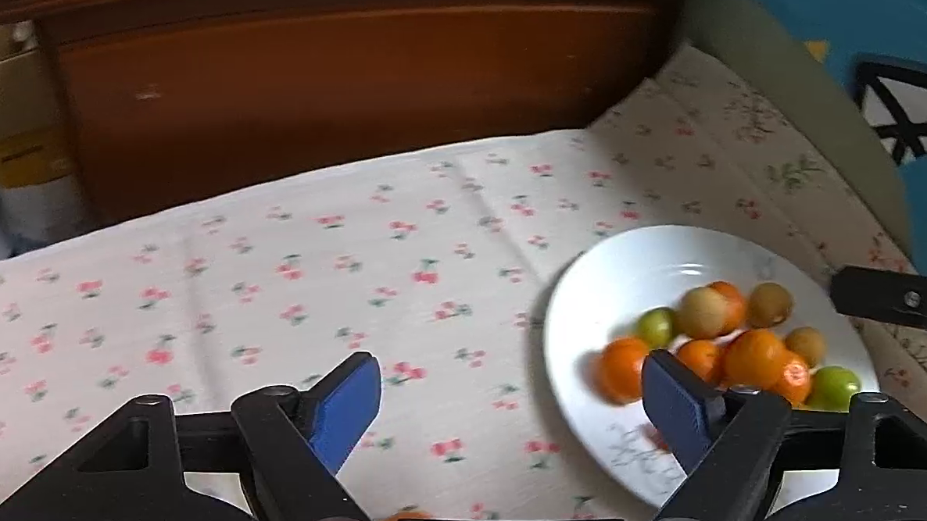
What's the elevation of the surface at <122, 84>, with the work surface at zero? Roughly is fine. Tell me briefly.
Its height is 7 cm.
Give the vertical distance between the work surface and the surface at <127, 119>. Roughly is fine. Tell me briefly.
Its height is 4 cm.
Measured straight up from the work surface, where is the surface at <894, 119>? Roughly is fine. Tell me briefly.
It's 14 cm up.
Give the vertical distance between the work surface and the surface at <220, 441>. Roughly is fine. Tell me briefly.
It's 16 cm up.
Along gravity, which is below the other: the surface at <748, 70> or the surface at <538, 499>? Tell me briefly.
It's the surface at <538, 499>.
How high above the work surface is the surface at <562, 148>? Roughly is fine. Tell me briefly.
Its height is 0 cm.
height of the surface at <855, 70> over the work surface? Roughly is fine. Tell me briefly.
Its height is 15 cm.
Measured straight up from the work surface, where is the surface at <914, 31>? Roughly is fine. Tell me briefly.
Its height is 19 cm.
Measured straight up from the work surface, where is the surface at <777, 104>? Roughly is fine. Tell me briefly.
Its height is 9 cm.
